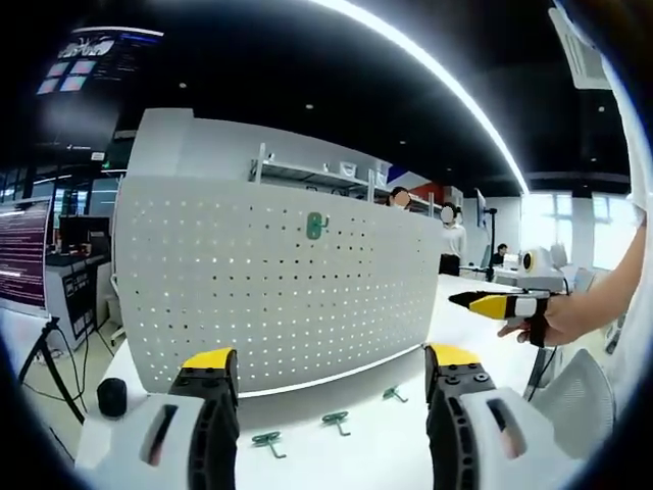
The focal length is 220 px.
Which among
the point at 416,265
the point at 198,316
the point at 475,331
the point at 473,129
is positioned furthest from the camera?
the point at 473,129

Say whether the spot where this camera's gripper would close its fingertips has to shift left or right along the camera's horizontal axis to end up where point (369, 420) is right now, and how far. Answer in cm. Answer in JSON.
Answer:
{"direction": "right", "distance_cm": 7.1}

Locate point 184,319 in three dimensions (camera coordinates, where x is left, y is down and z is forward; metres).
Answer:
(0.215, 0.104, 0.255)

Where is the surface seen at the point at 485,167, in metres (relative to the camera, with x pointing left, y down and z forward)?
(-3.249, -1.691, 3.399)

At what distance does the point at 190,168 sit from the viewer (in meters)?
2.188

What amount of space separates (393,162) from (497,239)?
140.73 inches

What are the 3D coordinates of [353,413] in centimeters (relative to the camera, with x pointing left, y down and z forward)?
(-4.2, 28.7, 29.4)

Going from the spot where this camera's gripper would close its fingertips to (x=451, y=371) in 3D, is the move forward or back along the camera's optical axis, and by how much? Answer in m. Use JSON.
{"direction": "back", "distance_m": 0.051}

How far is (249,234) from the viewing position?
299mm

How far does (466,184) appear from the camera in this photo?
170.08 inches

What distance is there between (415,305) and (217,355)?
519 millimetres

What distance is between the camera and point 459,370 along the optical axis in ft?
0.238

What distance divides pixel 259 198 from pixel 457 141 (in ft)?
12.169

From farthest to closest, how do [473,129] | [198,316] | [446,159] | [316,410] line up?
[446,159] > [473,129] > [316,410] > [198,316]

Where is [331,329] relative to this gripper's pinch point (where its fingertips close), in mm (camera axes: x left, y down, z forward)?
(-6, 100, 263)

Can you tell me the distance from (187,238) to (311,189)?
2.930 m

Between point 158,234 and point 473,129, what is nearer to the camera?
point 158,234

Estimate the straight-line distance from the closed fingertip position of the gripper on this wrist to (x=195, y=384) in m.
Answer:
0.082

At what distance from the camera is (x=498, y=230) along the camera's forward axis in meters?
4.438

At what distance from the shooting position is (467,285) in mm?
1462

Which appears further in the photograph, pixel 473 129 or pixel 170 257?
pixel 473 129

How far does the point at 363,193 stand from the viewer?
3247mm

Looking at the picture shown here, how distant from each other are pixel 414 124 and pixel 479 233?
3.602 metres

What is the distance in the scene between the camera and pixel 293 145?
112.61 inches

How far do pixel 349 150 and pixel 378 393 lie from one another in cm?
357.4

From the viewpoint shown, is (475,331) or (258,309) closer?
(258,309)

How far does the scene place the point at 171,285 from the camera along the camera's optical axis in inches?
9.64
